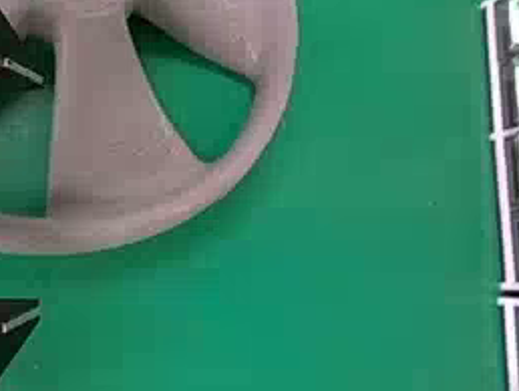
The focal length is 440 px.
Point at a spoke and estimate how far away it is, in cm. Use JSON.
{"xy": [125, 160], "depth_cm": 29.8}
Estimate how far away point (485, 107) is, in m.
0.48
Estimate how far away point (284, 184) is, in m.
0.35
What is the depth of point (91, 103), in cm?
29.3
